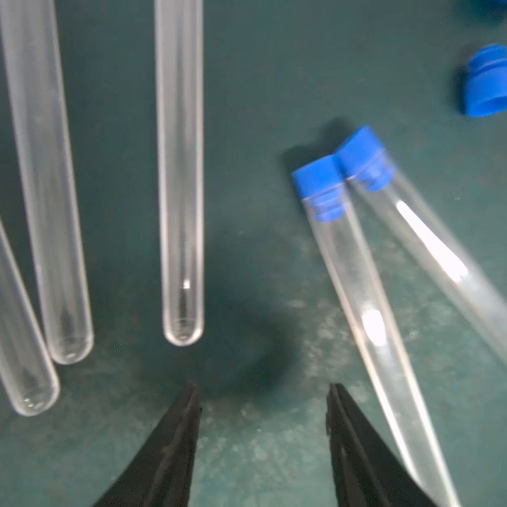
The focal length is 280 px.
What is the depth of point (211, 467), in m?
0.114
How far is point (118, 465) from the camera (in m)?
0.111
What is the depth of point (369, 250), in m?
0.112
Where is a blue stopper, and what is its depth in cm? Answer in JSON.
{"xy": [494, 80], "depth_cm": 10.1}
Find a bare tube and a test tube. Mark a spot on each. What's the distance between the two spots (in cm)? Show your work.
Bare tube: at (189, 257), depth ≈ 10.6 cm
Test tube: at (372, 174), depth ≈ 10.5 cm
Difference in the image plane ≈ 7.4 cm
Depth difference = 10.6 - 10.5 = 0.1 cm
Total distance = sqrt(difference in the image plane^2 + depth difference^2) = sqrt(7.4^2 + 0.1^2) = 7.4 cm
